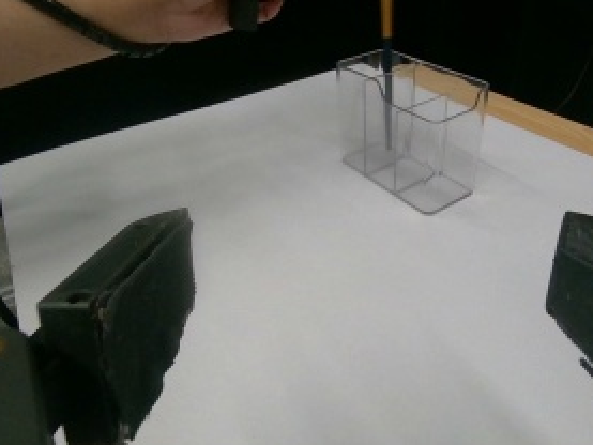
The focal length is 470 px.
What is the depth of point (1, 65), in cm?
31.7
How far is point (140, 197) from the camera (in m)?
0.446
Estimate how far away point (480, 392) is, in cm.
26.1
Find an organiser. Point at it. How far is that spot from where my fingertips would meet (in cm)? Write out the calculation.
Where the fingertips would meet: at (361, 242), depth ≈ 11.2 cm
Organiser: at (386, 99), depth ≈ 38.3 cm
Ahead = object depth − fingertip depth = 38.3 − 11.2 = 27.1 cm
Right of the fingertips ≈ 4.2 cm
Down from the fingertips ≈ -10.2 cm
Total distance = √(ahead² + right² + down²) = √(27.1² + 4.2² + (-10.2)²) = 29.3 cm
